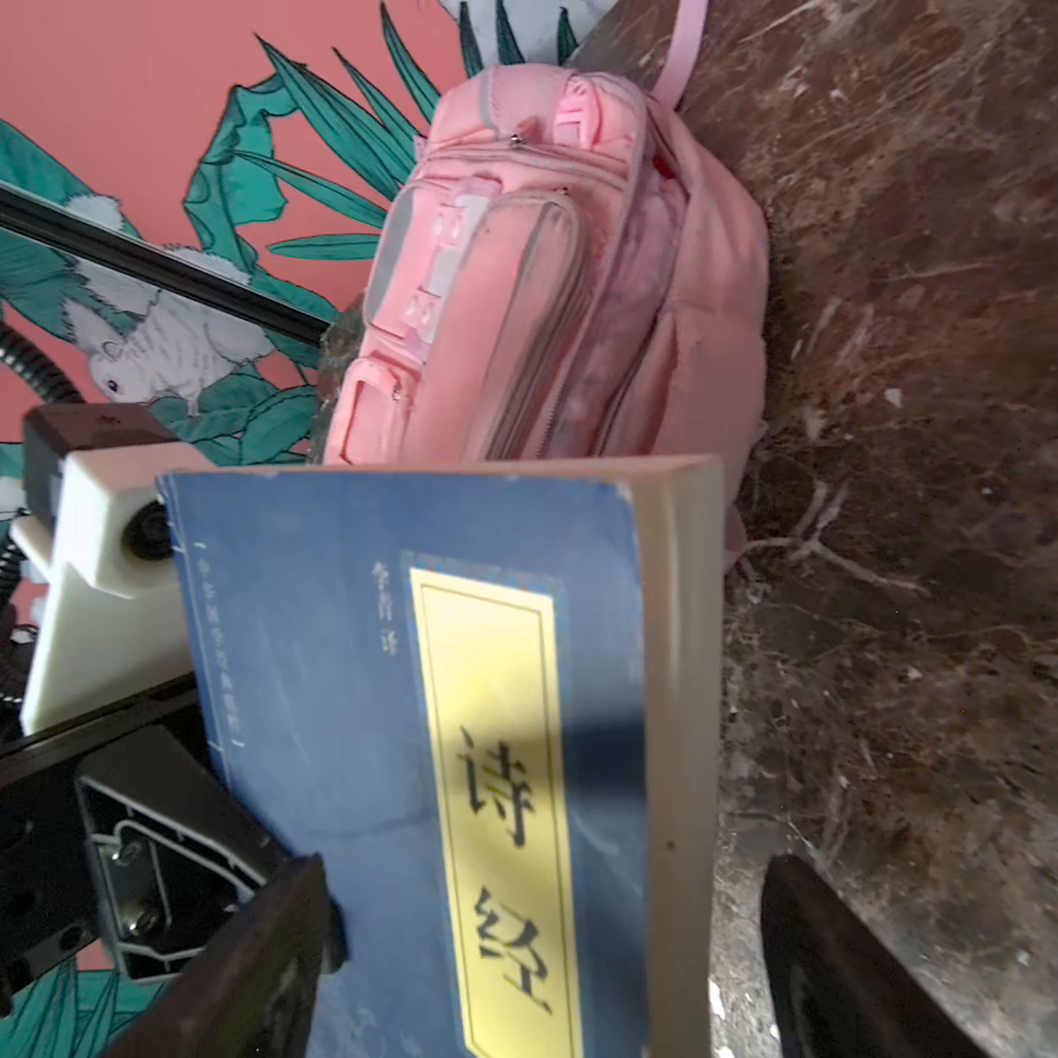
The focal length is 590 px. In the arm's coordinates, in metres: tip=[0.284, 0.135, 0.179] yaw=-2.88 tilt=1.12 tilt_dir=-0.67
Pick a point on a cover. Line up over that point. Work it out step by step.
Cover: at (339, 685)
Where the gripper would land: (530, 888)
Offset right in the image ~ -0.027 m
Offset up in the image ~ 0.031 m
Image right, in the arm's axes = (cos(yaw), sin(yaw)) = (cos(-2.88), sin(-2.88)) = (-0.966, -0.259)
Image up, in the arm's axes = (-sin(yaw), cos(yaw)) = (0.259, -0.966)
Move = offset right * image right + offset up * image up = -0.027 * (-0.966, -0.259) + 0.031 * (0.259, -0.966) = (0.034, -0.023) m
Goal = tip + move = (0.284, 0.135) + (0.034, -0.023) = (0.318, 0.112) m
Length of the move = sqrt(0.034**2 + (-0.023)**2) = 0.041 m
Lined up before moving (within 0.02 m)? 0.041 >= 0.02, so no
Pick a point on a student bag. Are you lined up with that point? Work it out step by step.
Student bag: at (524, 275)
Where the gripper would land: (530, 888)
Offset right in the image ~ -0.070 m
Offset up in the image ~ 0.197 m
Image right, in the arm's axes = (cos(yaw), sin(yaw)) = (cos(-2.88), sin(-2.88)) = (-0.966, -0.259)
Image up, in the arm's axes = (-sin(yaw), cos(yaw)) = (0.259, -0.966)
Move = offset right * image right + offset up * image up = -0.070 * (-0.966, -0.259) + 0.197 * (0.259, -0.966) = (0.119, -0.172) m
Goal = tip + move = (0.284, 0.135) + (0.119, -0.172) = (0.403, -0.037) m
Length of the move = sqrt(0.119**2 + (-0.172)**2) = 0.209 m
Lined up (within 0.02 m)? 0.209 >= 0.02, so no
